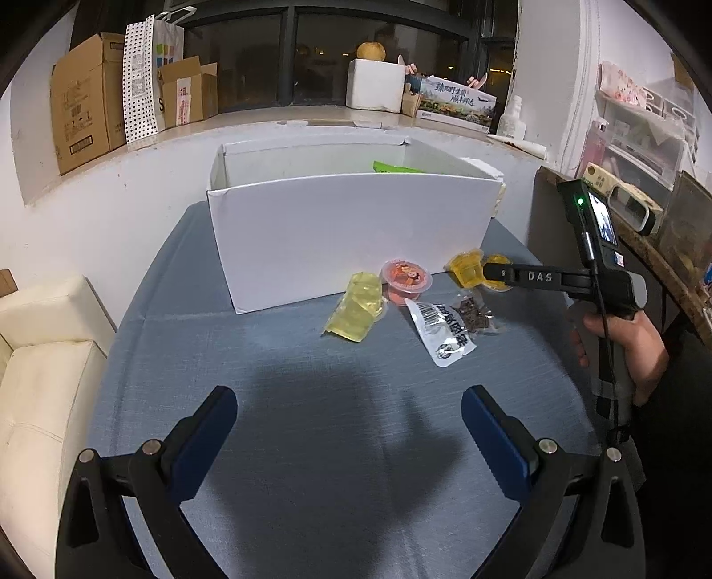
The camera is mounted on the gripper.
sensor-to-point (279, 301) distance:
0.245 m
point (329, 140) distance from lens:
0.333 m
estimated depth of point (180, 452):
0.061 m
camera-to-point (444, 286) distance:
0.288 m
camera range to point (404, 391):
0.197 m
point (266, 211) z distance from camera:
0.180 m
